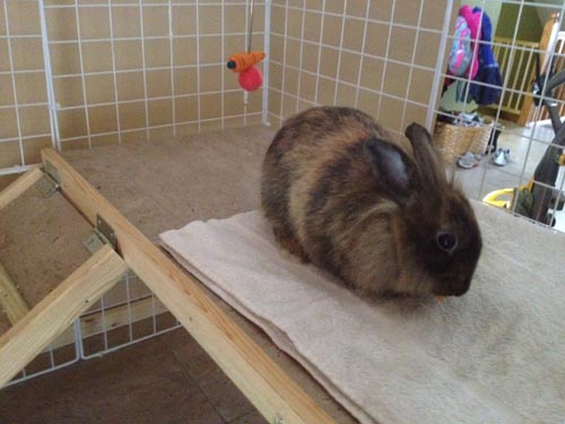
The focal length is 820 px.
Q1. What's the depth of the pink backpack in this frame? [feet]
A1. 16.2 ft

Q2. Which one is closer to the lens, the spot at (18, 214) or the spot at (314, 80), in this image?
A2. the spot at (18, 214)

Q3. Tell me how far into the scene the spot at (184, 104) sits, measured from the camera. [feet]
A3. 15.9 ft

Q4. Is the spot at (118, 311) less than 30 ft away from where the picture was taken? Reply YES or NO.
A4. YES

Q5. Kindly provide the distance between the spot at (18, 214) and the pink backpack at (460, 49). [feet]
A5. 9.0 ft

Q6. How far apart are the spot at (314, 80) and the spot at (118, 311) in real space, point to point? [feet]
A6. 5.7 ft

